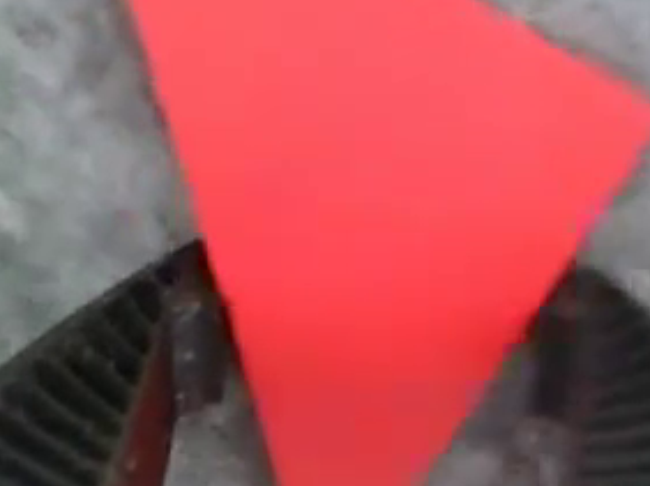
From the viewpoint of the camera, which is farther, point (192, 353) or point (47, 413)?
point (192, 353)

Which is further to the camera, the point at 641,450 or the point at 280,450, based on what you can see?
the point at 280,450

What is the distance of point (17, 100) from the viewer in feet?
0.356

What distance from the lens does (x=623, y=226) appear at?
0.392ft

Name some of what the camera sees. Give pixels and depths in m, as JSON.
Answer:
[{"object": "red triangle", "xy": [351, 97], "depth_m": 0.109}]

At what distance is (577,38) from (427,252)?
2.8cm

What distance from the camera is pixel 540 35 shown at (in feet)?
0.360

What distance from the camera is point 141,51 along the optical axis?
10.8 centimetres

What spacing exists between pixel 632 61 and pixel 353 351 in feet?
0.146

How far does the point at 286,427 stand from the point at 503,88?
46 mm

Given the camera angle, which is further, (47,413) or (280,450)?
(280,450)

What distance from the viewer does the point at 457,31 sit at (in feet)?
0.350

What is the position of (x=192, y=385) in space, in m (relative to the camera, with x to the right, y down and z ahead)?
(-0.015, 0.016, 0.121)

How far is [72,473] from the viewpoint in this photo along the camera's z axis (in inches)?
3.66

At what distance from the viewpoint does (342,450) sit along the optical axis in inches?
4.89

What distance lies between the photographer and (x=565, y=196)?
0.115m

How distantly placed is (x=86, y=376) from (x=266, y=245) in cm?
2.4

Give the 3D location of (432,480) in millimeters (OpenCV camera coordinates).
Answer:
(13, 29, 131)
